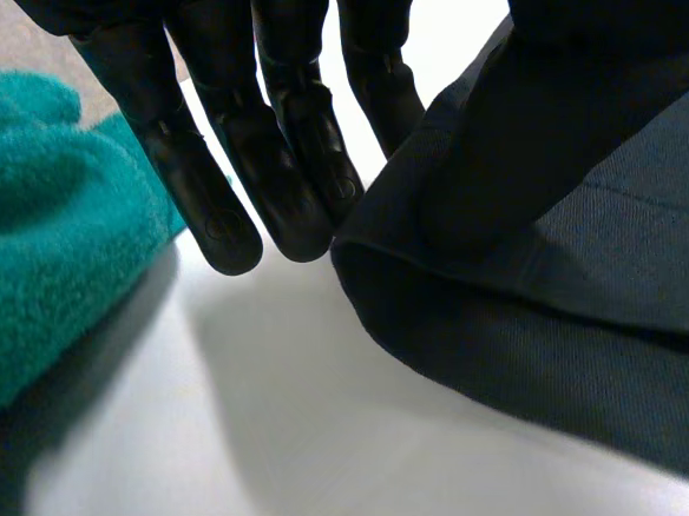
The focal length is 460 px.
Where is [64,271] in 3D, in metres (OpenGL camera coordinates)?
(-0.085, -0.004, -0.142)

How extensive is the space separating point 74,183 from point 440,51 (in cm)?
21.9

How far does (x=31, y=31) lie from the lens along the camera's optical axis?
46.4cm

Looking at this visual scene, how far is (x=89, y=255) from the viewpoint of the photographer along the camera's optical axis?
0.15 metres

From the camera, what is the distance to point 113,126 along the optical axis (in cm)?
25.1

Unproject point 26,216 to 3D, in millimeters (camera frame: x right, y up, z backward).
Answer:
(-101, 13, -150)

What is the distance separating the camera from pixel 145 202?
0.18m

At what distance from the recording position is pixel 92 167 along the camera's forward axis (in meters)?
0.17

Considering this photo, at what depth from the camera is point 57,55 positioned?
0.48 meters

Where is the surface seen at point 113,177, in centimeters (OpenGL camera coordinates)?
(-8.6, 3.0, -17.6)

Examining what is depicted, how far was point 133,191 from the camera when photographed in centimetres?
17.7

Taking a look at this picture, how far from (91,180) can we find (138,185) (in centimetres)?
1.7

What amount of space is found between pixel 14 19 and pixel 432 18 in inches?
15.85

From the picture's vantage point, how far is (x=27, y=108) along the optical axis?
20.6 centimetres

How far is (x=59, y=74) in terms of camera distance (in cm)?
48.8
